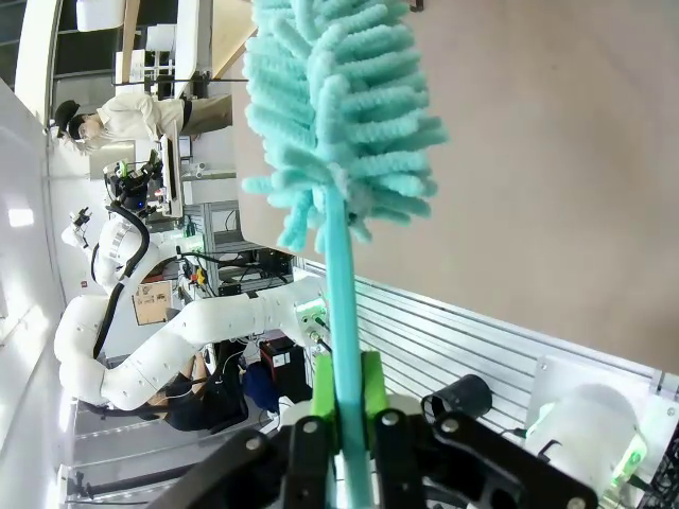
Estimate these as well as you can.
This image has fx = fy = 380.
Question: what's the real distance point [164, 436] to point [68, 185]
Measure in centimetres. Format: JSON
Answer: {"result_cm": 394.2}

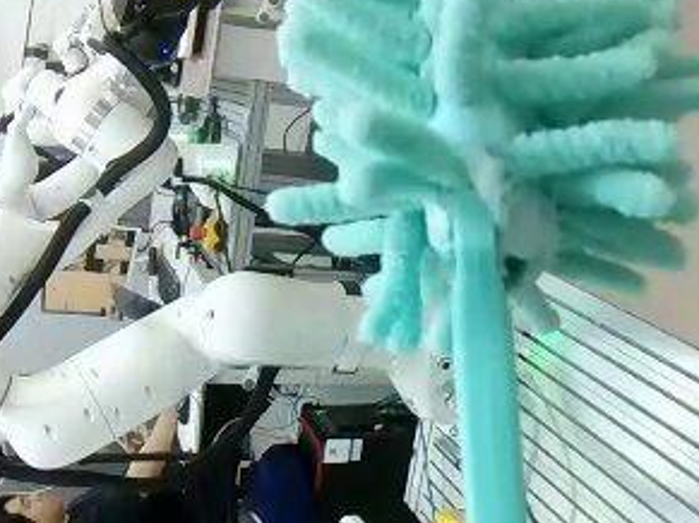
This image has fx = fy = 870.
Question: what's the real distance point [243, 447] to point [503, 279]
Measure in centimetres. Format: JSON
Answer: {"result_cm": 283.1}

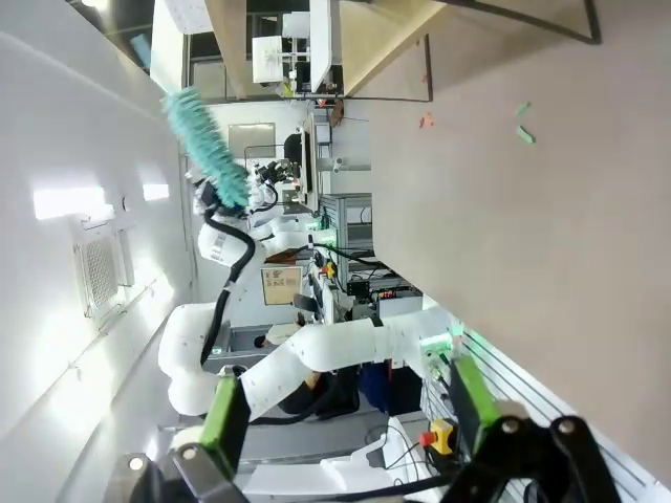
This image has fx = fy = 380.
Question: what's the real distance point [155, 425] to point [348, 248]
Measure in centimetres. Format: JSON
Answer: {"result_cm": 304.0}

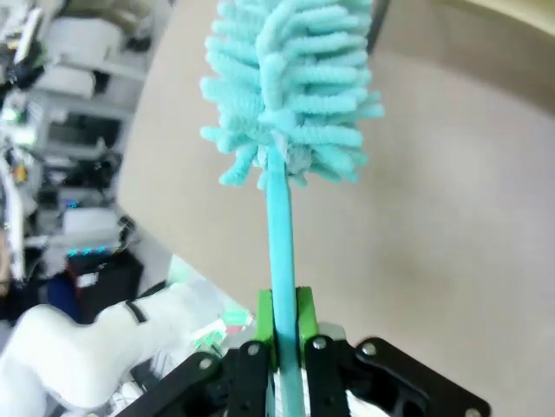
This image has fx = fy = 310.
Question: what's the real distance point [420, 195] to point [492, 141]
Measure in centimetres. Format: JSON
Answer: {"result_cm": 9.9}

